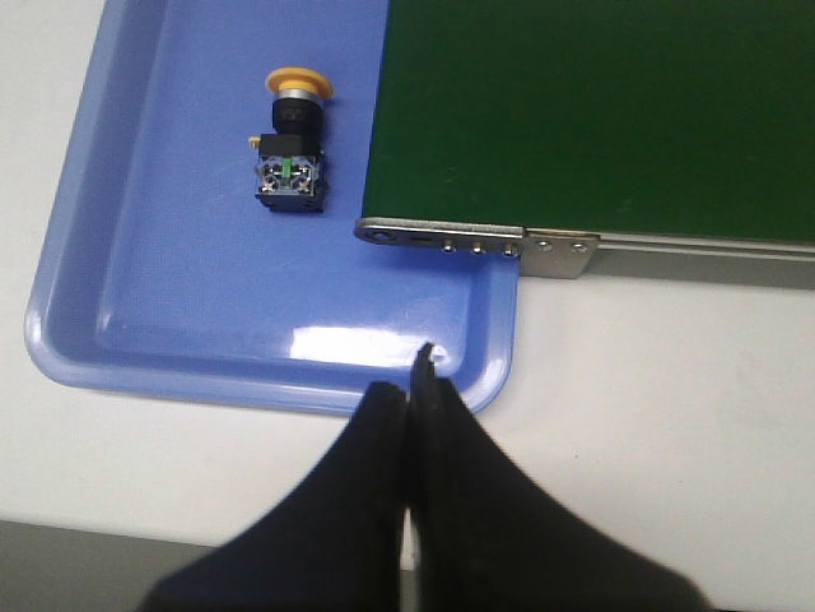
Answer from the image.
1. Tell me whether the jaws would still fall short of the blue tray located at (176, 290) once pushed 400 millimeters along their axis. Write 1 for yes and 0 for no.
0
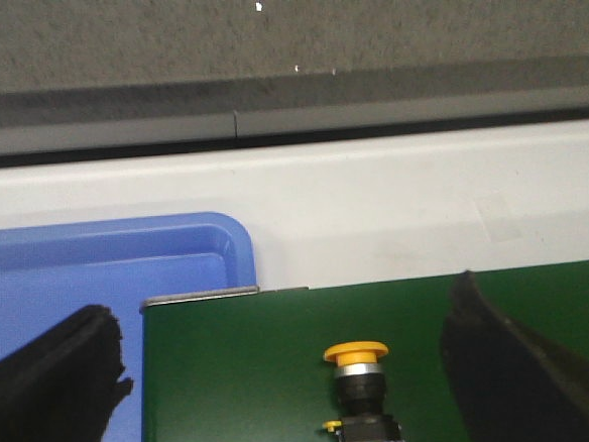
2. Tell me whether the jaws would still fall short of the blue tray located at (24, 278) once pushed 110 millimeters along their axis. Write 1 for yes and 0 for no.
1
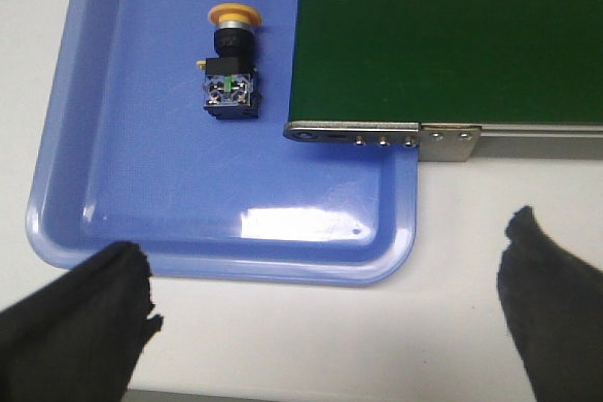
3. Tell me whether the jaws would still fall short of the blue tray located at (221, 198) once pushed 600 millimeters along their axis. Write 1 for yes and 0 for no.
0
